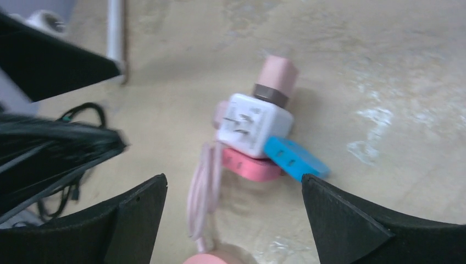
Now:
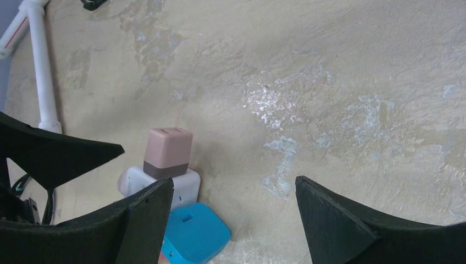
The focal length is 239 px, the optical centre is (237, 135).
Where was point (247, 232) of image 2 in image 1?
hidden
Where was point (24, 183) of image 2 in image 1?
[74, 113]
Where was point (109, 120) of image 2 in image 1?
[181, 67]
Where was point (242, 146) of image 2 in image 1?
[331, 109]
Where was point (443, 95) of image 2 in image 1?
out of view
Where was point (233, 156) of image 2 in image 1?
[319, 118]
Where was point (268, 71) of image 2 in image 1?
[373, 45]
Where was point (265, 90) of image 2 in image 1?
[366, 62]
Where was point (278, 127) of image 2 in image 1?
[375, 98]
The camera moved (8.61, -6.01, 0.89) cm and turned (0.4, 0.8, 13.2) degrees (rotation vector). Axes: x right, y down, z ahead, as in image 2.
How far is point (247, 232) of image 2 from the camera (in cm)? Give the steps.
Match in image 1: hidden, so can't triangulate
Depth ~ 24.1 cm
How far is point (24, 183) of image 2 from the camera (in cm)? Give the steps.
Match in image 1: (74, 113)
Lens distortion: small
Without the rotation = (74, 113) rotated by (-0.4, -0.8, -13.2) degrees = (69, 153)
Parallax in x = 69 - 24 = 45 px
Pixels from centre = 69 - 237 = -168 px
Depth = (focal length * move right - pixels from centre * move ahead) / parallax = (239 * 8.61 - (-168) * 0.89) / 45 = (2057.79 - (-149.52)) / 45 = 2207.31 / 45 = 49.1 cm
